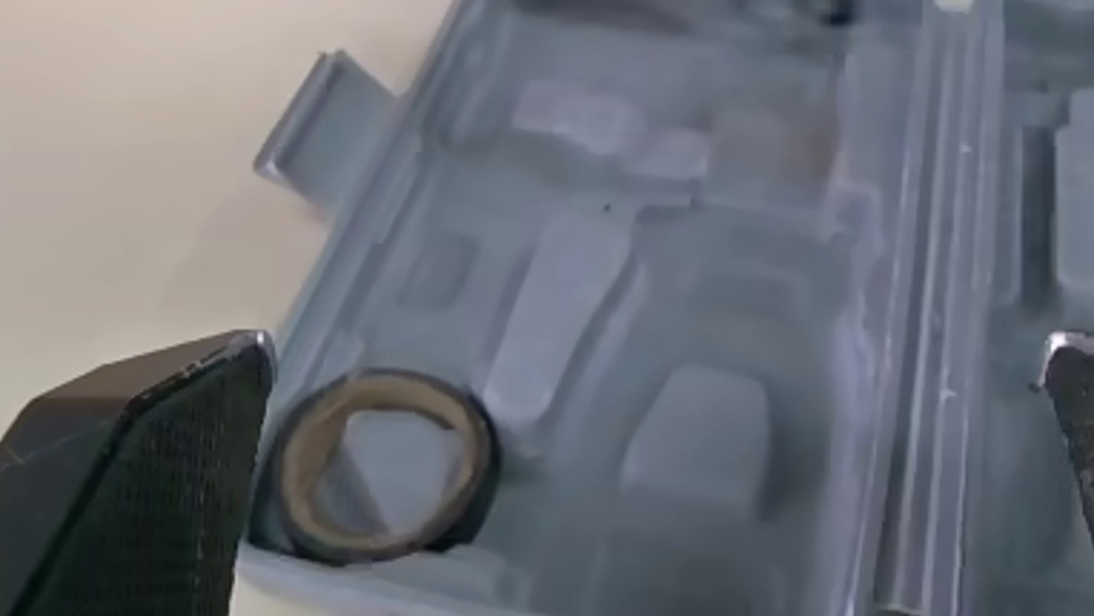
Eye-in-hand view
Does the tape roll exceed the width that fits between gripper fingers opened to 2.5 cm? (Y/N)
Answer: Y
Pretend the robot grabs the tape roll and brings it to the tool case at 748,262. Does the gripper carry it left or right in the frame?
Answer: right
Vertically in the frame, which direction is the tape roll from the tool case at 748,262: down or up?
Answer: down
